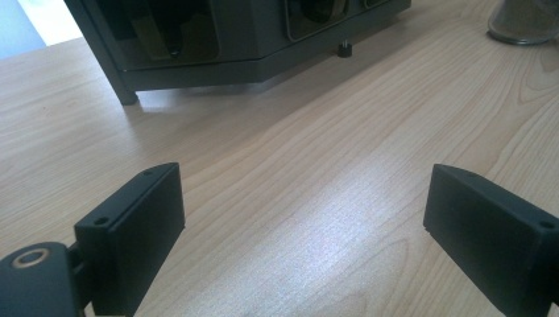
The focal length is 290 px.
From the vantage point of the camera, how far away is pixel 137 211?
7.1 cm

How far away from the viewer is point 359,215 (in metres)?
0.15

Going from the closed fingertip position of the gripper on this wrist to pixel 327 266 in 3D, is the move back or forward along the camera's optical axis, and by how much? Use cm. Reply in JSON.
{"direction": "forward", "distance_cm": 2.1}

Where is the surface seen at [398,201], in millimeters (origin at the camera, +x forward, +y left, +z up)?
(159, -67, -23)

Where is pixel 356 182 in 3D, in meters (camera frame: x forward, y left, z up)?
(0.171, -0.046, -0.014)

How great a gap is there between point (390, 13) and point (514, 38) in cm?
12.4

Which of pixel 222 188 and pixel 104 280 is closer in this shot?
pixel 104 280

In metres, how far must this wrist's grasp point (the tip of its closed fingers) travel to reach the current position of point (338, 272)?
0.05

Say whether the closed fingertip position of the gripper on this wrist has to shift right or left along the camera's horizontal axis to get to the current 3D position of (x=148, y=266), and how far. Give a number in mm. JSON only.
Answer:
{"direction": "left", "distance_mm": 45}

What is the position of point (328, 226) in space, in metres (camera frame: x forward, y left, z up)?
(0.151, -0.026, -0.035)

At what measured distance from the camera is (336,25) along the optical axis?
0.27 meters

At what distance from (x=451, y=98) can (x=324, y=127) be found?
109 millimetres

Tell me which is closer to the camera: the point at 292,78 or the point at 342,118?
the point at 342,118

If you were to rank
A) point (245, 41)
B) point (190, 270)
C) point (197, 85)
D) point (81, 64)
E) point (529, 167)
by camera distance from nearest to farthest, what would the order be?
point (190, 270)
point (529, 167)
point (245, 41)
point (197, 85)
point (81, 64)

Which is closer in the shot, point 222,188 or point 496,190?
point 496,190

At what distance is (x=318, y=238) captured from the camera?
146 mm

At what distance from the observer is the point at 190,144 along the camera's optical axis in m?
0.21

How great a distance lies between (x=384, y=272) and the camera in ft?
0.43

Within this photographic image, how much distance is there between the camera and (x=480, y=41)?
0.30 m

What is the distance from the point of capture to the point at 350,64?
286 millimetres

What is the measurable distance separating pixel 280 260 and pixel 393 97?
16.9cm

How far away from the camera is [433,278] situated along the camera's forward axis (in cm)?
12.7

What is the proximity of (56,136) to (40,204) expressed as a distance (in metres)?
0.08

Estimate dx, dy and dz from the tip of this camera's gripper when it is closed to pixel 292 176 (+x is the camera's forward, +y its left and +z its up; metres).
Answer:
(0.066, 0.002, -0.003)

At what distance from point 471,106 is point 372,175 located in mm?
114

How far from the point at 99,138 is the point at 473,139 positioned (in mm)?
273

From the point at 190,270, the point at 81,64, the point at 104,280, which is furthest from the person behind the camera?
the point at 81,64
